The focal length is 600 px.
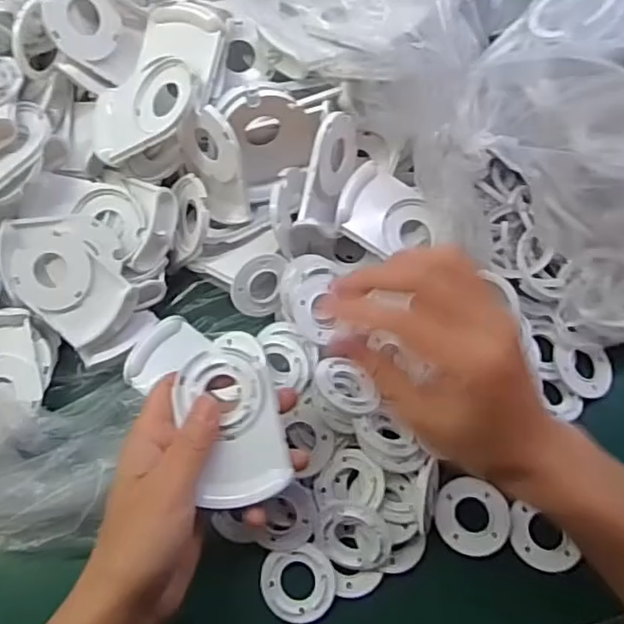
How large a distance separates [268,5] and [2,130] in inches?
8.03

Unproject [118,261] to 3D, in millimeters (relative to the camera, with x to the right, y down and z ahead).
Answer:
(-132, -34, 401)

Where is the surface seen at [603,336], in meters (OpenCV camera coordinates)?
(0.191, 0.017, 0.419)

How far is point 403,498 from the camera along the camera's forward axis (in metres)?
0.370

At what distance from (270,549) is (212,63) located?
0.315 meters

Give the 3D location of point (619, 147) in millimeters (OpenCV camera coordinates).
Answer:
(180, -97, 375)

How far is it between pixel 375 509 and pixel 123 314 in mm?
205

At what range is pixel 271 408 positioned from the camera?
0.326m

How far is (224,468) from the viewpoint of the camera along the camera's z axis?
1.041 ft

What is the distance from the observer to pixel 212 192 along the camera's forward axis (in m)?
0.431

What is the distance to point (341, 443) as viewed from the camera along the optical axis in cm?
38.4

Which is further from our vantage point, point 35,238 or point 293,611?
point 35,238

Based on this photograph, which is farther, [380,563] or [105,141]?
[105,141]

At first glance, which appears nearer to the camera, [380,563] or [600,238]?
[380,563]

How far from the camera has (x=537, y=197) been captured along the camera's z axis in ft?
1.354

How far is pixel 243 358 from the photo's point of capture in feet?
1.097

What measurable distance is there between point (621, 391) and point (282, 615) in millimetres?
315

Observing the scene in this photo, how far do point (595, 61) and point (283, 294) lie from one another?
230 millimetres

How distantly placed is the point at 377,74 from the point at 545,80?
0.102 m

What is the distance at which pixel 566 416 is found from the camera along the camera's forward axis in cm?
39.9

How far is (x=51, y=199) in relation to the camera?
403mm
